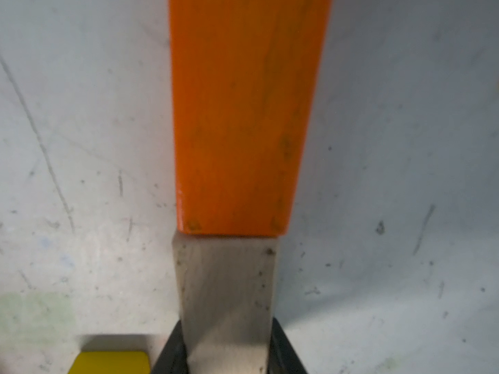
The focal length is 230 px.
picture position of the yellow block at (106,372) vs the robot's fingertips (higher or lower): lower
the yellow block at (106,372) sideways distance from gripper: left 0.047 m
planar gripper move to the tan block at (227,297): right 0.001 m / up 0.033 m
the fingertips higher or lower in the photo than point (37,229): lower
